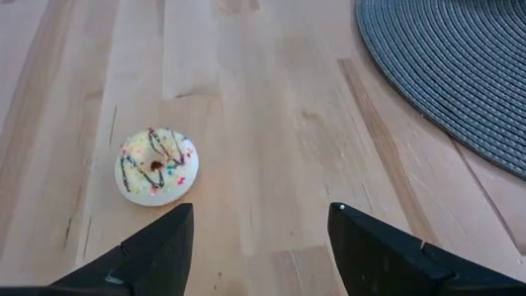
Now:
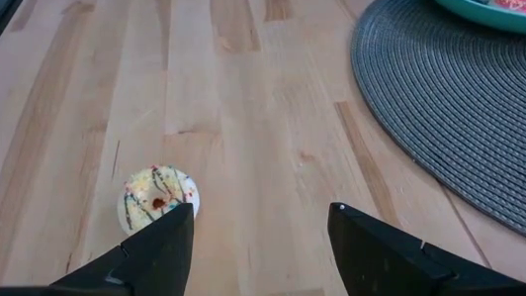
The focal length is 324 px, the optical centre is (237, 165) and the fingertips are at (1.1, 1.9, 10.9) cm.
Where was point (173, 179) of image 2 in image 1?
[170, 141]
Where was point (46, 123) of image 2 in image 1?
[42, 92]
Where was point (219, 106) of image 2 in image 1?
[218, 68]
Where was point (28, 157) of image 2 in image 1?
[25, 127]
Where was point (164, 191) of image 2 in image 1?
[161, 153]
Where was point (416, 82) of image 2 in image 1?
[425, 35]
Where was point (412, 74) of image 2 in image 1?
[421, 27]
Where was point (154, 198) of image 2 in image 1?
[152, 161]
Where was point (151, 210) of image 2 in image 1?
[149, 172]
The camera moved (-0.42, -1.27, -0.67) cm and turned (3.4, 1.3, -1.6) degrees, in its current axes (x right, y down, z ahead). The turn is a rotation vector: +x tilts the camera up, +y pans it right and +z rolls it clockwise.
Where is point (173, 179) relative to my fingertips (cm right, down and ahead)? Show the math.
Match in image 1: (170, 141)
Lens distortion: small
Corrected for the turn = (170, 141) rotated by (-3.4, -1.3, 1.6) degrees = (163, 158)
Shift in y = 158 - 179 = -21 px
Pixels from centre = 158 - 165 = -7 px
Depth = (focal length * move down - pixels from centre * move ahead) / shift = (324 * (-1.27) - (-7) * (-0.67)) / (-21) = (-411.48 - 4.69) / (-21) = -416.17 / (-21) = 19.8 cm
Right of the camera = (x - centre x) * depth / focal length = (173 - 237) * 19.8 / 324 = -3.9 cm
Down from the camera = (y - centre y) * depth / focal length = (179 - 165) * 19.8 / 324 = 0.9 cm
Offset = (right, down, depth) - fingertips = (-3.9, 0.9, 19.8) - (1.1, 1.9, 10.9) = (-5.0, -1.0, 8.9) cm
Between the fingers? no
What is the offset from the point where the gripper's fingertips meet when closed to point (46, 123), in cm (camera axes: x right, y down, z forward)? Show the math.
Match in image 1: (42, 92)
Lens distortion: small
Corrected for the turn = (42, 92) rotated by (-3.4, -1.3, 1.6) degrees = (36, 106)
Shift in y = 106 - 123 = -17 px
Pixels from centre = 106 - 165 = -59 px
Depth = (focal length * move down - pixels from centre * move ahead) / shift = (324 * (-1.27) - (-59) * (-0.67)) / (-17) = (-411.48 - 39.53) / (-17) = -451.01 / (-17) = 26.5 cm
Right of the camera = (x - centre x) * depth / focal length = (46 - 237) * 26.5 / 324 = -15.6 cm
Down from the camera = (y - centre y) * depth / focal length = (123 - 165) * 26.5 / 324 = -3.4 cm
Offset = (right, down, depth) - fingertips = (-15.6, -3.4, 26.5) - (1.1, 1.9, 10.9) = (-16.7, -5.3, 15.6) cm
Between the fingers? no
